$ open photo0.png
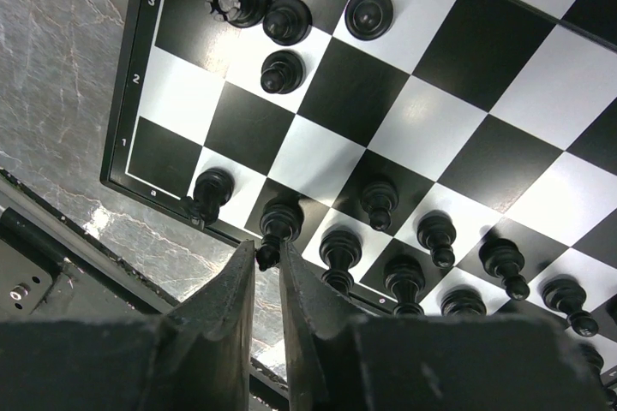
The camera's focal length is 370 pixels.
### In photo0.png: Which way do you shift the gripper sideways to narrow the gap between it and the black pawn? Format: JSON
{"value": "right"}

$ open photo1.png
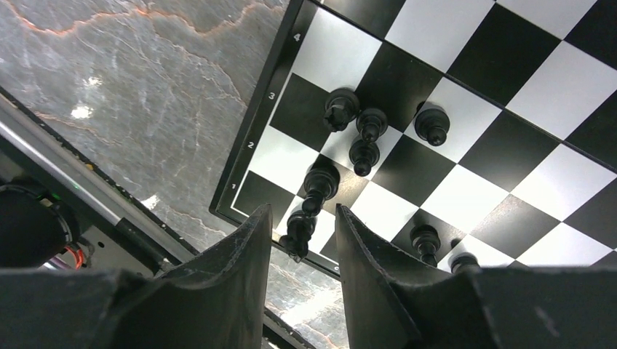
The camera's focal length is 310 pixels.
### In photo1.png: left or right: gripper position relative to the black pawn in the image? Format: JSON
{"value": "left"}

